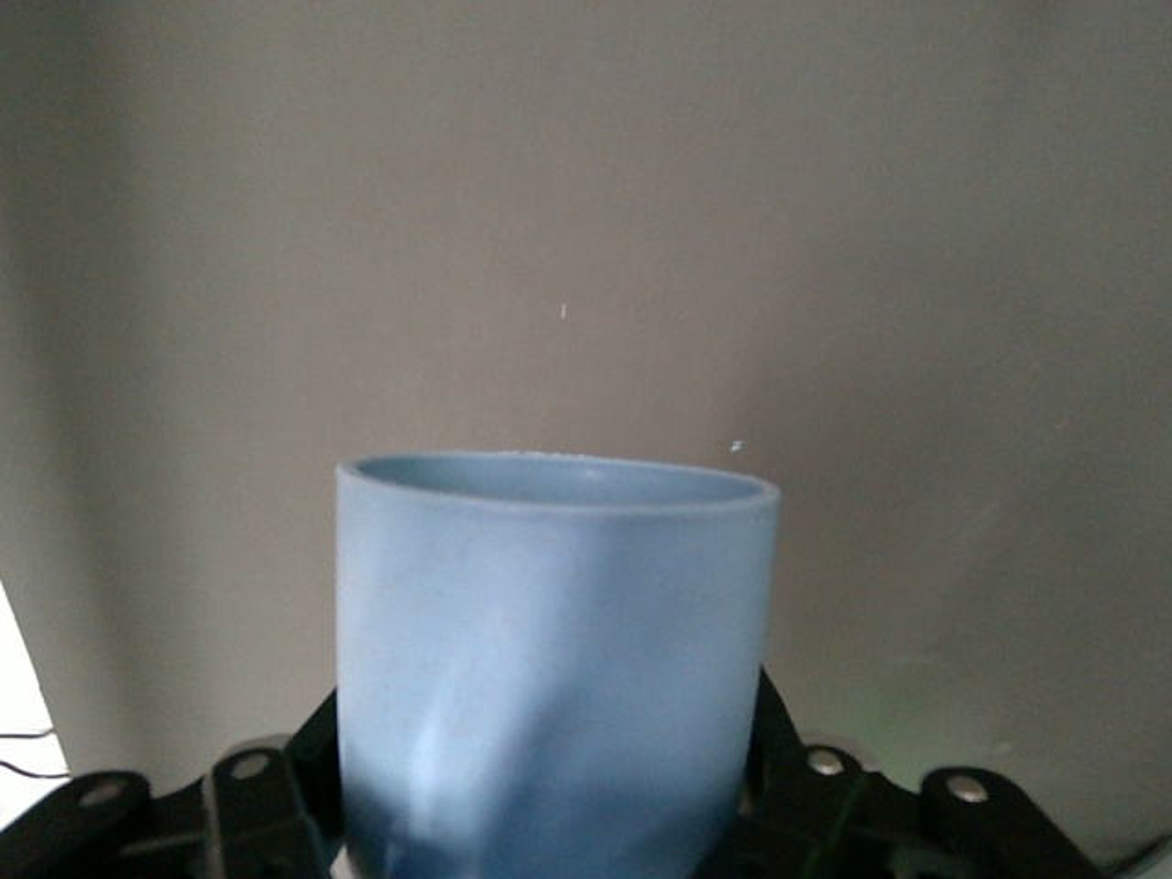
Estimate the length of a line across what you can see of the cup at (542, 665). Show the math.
True span ≈ 6.9 cm
Opposite edges: (339, 665), (757, 665)
Apparent span = 757 − 339 = 418 px
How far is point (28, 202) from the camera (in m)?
0.481
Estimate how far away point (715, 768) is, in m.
0.114
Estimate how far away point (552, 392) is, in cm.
51.4
